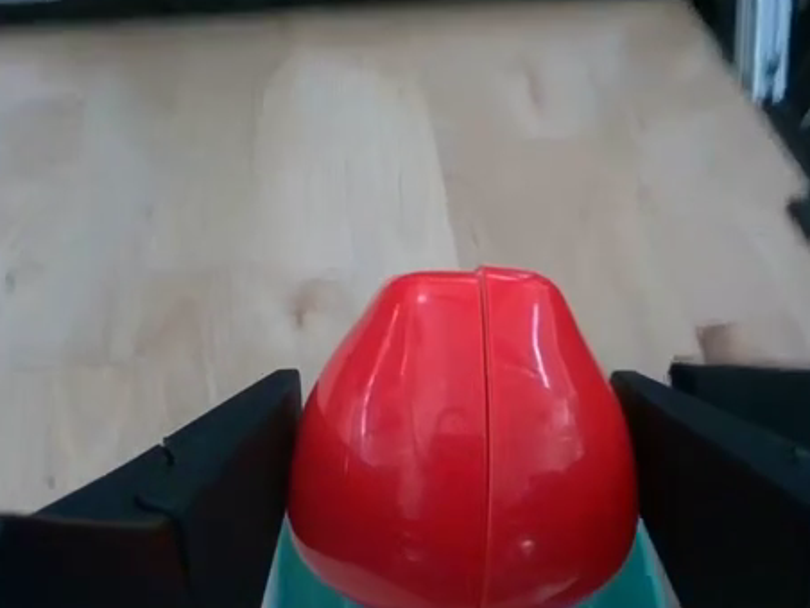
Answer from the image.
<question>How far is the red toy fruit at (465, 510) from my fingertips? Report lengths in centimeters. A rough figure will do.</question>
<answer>3</answer>
